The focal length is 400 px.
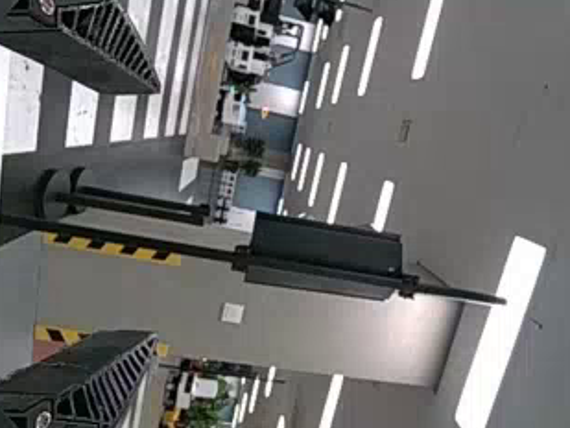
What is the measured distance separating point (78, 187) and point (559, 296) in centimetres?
274.5

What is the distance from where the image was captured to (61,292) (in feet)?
7.840

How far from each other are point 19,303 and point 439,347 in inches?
99.18

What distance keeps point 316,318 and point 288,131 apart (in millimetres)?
8100

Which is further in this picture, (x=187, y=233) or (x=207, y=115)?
(x=207, y=115)

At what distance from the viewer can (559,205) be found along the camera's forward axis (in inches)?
76.28

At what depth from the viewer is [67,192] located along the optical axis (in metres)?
2.366

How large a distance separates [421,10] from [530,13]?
2101 mm

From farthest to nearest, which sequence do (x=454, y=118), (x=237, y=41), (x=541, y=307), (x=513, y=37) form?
(x=237, y=41) → (x=454, y=118) → (x=513, y=37) → (x=541, y=307)

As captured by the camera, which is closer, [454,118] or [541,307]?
[541,307]

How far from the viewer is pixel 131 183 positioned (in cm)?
380.6

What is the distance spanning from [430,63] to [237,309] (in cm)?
295.1

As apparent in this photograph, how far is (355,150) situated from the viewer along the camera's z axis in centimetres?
582.6

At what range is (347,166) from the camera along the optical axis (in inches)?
241.00

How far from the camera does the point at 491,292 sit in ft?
7.649

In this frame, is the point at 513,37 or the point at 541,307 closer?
the point at 541,307

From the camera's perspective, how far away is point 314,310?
251.9cm

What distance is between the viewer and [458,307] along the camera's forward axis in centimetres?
258.3

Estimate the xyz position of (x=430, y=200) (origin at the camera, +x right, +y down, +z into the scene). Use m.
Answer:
(1.232, -0.117, 3.302)

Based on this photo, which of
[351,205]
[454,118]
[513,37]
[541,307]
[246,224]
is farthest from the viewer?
[246,224]

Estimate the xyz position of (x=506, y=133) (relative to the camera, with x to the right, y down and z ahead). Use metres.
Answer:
(1.411, -0.512, 2.453)

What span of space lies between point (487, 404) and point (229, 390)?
6.769 metres

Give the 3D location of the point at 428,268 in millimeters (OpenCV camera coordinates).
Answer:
(1148, 434, 3119)
